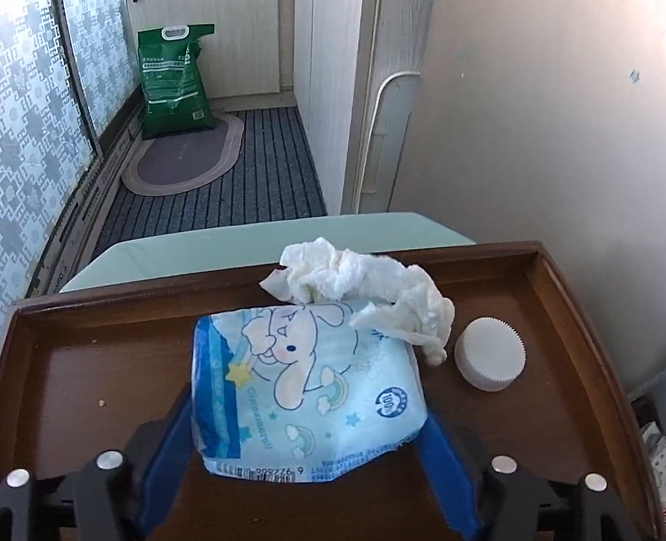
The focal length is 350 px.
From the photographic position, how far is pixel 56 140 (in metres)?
0.573

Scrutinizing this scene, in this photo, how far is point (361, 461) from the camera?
0.093 meters

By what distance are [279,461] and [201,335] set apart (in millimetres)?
51

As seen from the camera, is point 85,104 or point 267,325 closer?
point 267,325

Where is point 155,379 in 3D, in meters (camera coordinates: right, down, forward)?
(-0.069, 0.042, 0.119)

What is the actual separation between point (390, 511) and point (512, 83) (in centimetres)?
29.7

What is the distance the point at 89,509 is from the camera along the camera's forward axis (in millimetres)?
46

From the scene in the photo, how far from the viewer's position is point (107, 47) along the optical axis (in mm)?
812

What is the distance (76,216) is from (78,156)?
17.0 centimetres

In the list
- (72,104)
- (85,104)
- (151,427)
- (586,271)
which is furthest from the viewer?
(85,104)

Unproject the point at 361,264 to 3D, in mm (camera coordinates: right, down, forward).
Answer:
(9, -2, 113)

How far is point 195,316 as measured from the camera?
137 millimetres

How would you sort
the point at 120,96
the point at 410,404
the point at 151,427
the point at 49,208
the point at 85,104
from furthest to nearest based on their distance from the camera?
the point at 120,96 > the point at 85,104 > the point at 49,208 > the point at 410,404 > the point at 151,427

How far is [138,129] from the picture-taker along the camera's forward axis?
1061 millimetres

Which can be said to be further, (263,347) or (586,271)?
(586,271)

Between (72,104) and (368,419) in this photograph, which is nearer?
(368,419)

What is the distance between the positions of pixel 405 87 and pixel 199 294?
42.0 centimetres

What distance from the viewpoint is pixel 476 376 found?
126 mm

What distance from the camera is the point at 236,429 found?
9.6cm

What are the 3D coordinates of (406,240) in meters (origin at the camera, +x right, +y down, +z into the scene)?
(0.043, -0.018, 0.201)

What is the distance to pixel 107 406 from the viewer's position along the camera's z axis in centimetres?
10.9

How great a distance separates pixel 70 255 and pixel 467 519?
0.843 metres

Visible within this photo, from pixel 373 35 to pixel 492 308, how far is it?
0.394 meters
